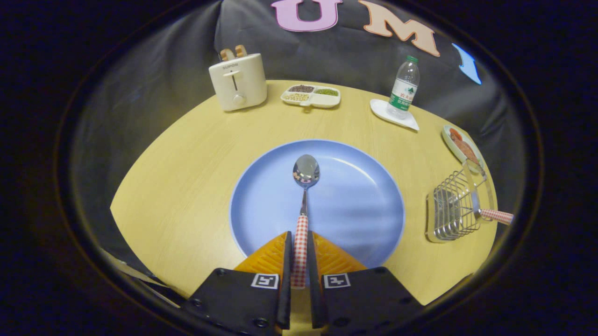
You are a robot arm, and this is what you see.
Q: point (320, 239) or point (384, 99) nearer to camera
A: Point (320, 239)
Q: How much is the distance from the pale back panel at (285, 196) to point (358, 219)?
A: I can't find the pale back panel in this picture.
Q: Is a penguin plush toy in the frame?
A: Nope
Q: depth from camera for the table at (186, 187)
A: 20.8 centimeters
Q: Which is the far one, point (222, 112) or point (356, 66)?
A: Point (356, 66)
